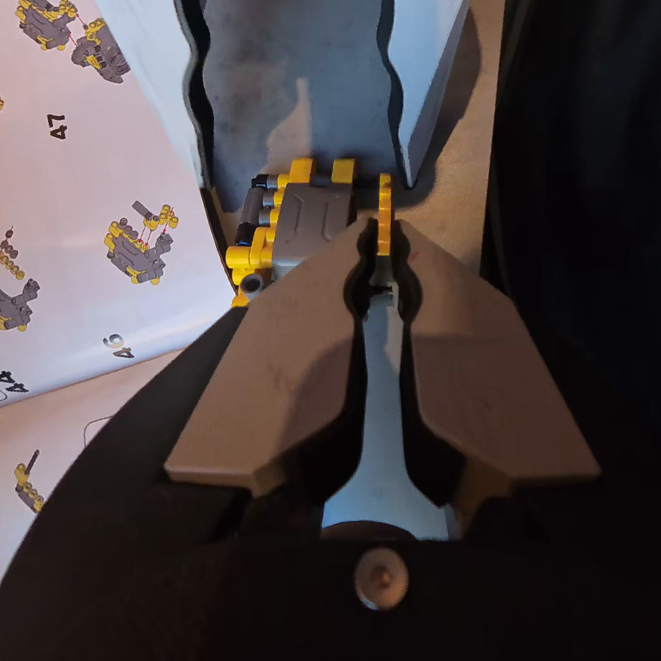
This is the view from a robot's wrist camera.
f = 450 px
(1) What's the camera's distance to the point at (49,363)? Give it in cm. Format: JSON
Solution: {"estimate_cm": 19}
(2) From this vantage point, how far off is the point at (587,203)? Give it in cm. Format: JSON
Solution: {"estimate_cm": 15}
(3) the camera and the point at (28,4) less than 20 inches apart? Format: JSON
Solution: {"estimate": true}
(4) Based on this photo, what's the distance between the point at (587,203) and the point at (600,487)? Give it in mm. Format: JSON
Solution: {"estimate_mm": 131}
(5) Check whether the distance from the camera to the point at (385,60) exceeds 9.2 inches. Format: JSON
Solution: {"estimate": false}
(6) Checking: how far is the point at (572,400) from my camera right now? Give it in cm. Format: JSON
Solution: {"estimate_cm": 7}
